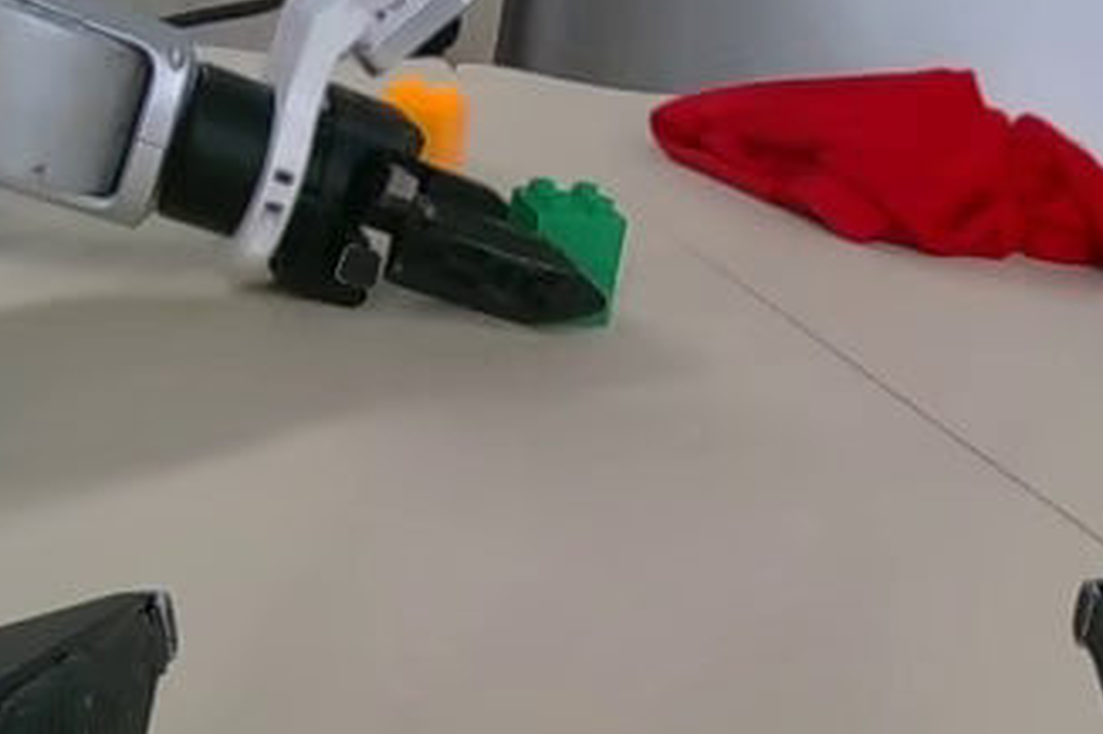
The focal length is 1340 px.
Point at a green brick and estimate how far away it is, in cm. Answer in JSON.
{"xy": [580, 221], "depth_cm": 43.7}
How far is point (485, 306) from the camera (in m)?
0.434
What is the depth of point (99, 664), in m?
0.094
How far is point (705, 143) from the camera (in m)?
0.684
